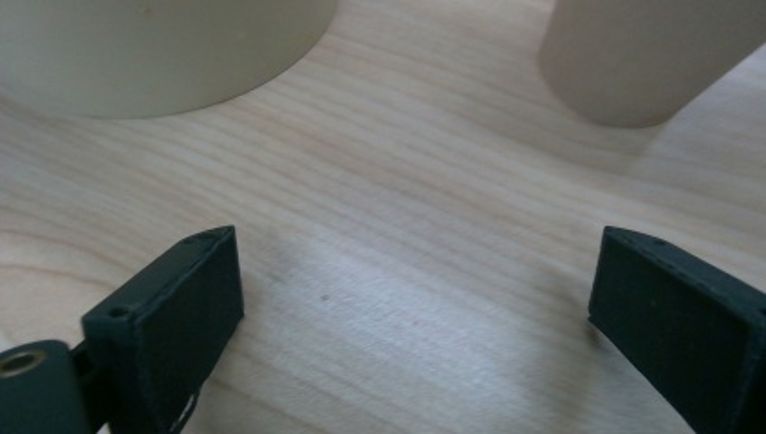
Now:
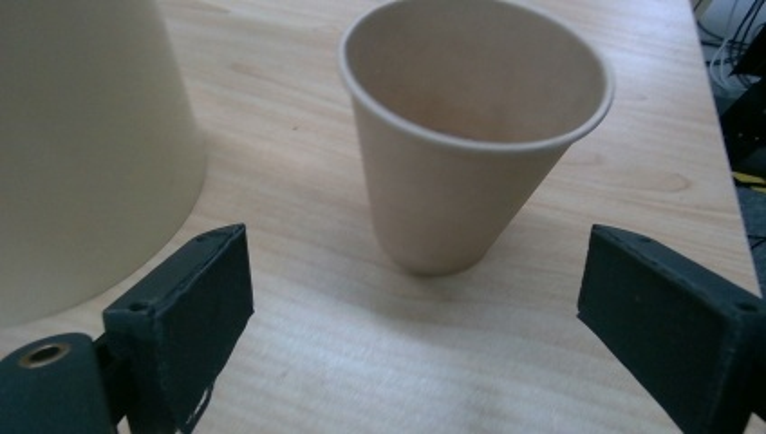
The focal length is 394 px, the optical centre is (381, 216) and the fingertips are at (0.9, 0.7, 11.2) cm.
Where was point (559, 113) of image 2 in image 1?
out of view
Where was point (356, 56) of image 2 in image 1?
out of view
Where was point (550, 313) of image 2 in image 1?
[763, 183]
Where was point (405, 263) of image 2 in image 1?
[580, 108]
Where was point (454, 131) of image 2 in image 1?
out of view
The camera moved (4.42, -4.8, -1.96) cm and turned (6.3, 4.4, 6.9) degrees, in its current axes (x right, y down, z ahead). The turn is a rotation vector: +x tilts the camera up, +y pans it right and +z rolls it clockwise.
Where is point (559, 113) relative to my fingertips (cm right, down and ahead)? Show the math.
Same point in image 1: out of view, so can't triangulate
Estimated depth ≈ 12.9 cm
Right of the camera = (x - centre x) · depth / focal length = (559 - 381) · 12.9 / 394 = 5.8 cm
Down from the camera = (y - centre y) · depth / focal length = (113 - 216) · 12.9 / 394 = -3.4 cm
From the fingertips = (right, down, depth) - fingertips = (5.8, -3.4, 12.9) - (0.9, 0.7, 11.2) = (4.9, -4.1, 1.7) cm
Is that point where the fingertips would close? no
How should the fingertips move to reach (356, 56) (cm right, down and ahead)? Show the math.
Same point in image 1: out of view, so can't triangulate
Estimated depth ≈ 11.9 cm
Right of the camera = (x - centre x) · depth / focal length = (356 - 381) · 11.9 / 394 = -0.8 cm
Down from the camera = (y - centre y) · depth / focal length = (56 - 216) · 11.9 / 394 = -4.8 cm
From the fingertips = (right, down, depth) - fingertips = (-0.8, -4.8, 11.9) - (0.9, 0.7, 11.2) = (-1.7, -5.5, 0.7) cm
Is that point where the fingertips would close? no
